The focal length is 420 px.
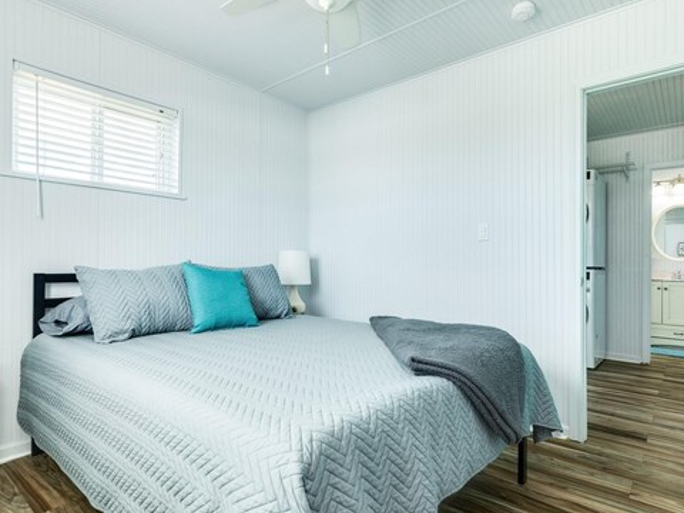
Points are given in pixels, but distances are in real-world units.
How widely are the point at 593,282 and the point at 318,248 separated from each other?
2.91 metres

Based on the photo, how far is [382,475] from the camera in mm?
1112

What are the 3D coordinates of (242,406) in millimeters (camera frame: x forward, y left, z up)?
(1139, 272, -414)

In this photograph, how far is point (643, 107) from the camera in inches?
151

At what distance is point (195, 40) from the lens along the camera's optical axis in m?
2.79

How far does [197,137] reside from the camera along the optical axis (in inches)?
124

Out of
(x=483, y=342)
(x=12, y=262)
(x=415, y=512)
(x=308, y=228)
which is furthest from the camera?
(x=308, y=228)

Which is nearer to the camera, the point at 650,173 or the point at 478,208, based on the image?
the point at 478,208

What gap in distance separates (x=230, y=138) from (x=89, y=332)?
182cm

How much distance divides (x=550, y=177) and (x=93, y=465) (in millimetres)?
2805

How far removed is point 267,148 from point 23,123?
1.76 metres

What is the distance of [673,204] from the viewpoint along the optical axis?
223 inches

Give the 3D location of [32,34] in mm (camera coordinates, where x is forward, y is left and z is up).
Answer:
(2359, 1751, 1252)

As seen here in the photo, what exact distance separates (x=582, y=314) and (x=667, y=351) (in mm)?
3871

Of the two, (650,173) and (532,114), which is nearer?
(532,114)

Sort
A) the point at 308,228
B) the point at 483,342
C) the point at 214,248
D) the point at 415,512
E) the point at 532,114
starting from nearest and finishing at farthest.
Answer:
the point at 415,512 → the point at 483,342 → the point at 532,114 → the point at 214,248 → the point at 308,228

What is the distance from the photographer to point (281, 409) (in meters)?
1.12

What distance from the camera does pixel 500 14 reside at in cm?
249

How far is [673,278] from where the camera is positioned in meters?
5.65

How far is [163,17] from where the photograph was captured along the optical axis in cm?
254

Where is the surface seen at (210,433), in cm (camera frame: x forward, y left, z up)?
(104, 33, -45)

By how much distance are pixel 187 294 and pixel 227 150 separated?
1393 mm

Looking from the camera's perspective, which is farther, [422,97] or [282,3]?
[422,97]
